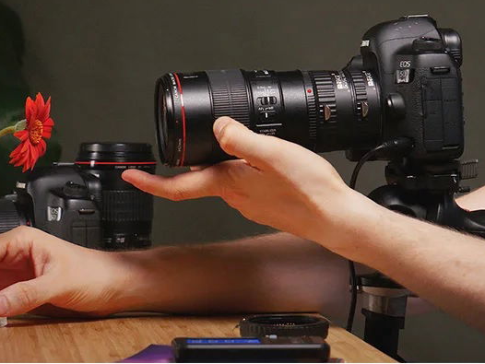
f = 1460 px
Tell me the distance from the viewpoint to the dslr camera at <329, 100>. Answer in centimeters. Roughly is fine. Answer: roughly 120 cm
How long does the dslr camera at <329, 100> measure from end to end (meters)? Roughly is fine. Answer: roughly 0.25 m
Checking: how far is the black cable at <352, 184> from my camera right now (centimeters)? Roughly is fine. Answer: roughly 121 cm
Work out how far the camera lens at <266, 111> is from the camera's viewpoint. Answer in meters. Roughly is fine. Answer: roughly 1.18 m
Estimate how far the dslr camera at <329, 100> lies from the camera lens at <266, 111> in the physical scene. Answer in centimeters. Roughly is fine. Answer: roughly 6 cm
